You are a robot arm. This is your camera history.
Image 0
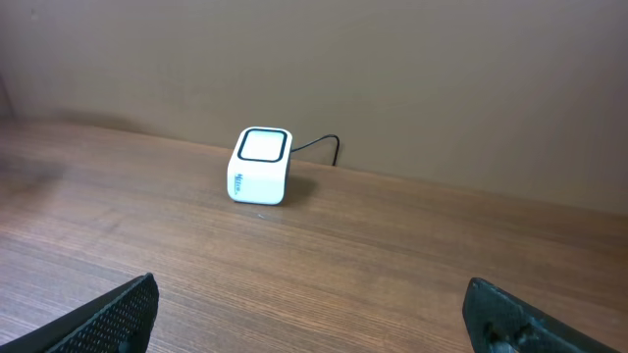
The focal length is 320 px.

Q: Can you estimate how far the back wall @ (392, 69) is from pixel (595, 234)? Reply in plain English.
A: Just about 40cm.
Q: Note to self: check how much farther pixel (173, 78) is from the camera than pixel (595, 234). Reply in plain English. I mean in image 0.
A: Pixel (173, 78) is farther by 20cm.
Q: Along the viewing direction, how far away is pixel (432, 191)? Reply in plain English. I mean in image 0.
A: Somewhere near 57cm.
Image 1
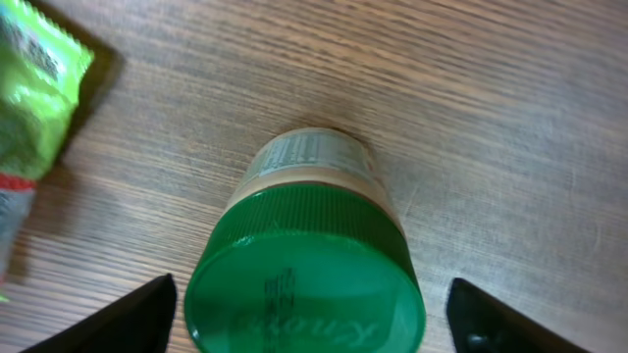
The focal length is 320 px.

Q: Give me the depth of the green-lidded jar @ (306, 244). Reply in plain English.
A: I'd say 8cm.
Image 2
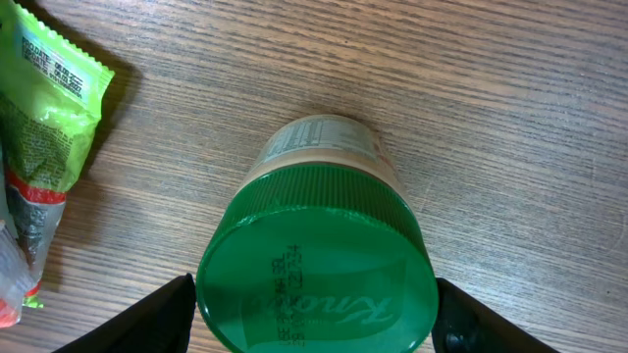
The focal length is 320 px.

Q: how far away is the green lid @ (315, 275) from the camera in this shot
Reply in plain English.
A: Around 8cm.
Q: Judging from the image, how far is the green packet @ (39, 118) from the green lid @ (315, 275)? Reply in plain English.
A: Straight line: 15cm.
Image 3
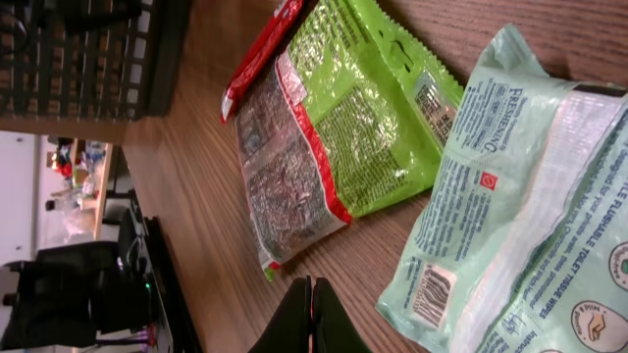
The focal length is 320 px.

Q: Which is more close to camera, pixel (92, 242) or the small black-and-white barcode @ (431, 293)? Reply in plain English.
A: the small black-and-white barcode @ (431, 293)
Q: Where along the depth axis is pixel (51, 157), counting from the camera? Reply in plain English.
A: Approximately 208cm.
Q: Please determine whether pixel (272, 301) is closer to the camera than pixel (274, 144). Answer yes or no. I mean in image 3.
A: no
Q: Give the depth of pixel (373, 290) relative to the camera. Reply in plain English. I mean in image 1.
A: Looks like 8cm.
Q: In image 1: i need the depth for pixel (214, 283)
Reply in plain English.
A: Around 8cm.
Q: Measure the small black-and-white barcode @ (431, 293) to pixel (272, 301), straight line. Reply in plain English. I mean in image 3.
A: Roughly 16cm in a straight line.
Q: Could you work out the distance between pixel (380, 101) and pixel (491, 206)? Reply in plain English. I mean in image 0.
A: About 26cm.
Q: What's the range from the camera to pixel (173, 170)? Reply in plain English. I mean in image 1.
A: I'd say 16cm.
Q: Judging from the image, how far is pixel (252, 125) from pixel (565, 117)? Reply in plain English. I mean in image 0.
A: Somewhere around 55cm.
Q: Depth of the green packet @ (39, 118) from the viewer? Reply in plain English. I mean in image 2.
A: It's roughly 15cm from the lens.
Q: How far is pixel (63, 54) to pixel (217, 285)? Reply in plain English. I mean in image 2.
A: About 12cm apart.
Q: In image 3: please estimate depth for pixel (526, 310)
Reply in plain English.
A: About 10cm from the camera.
